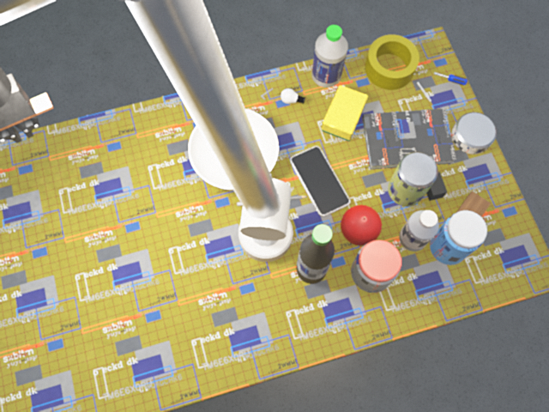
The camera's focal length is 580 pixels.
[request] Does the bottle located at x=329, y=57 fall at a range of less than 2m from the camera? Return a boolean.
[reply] true
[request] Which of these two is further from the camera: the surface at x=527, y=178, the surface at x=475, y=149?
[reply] surface at x=527, y=178
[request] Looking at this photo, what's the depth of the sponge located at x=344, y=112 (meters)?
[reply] 1.22
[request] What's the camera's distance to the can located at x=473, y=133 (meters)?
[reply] 1.21
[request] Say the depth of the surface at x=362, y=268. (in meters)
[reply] 1.04
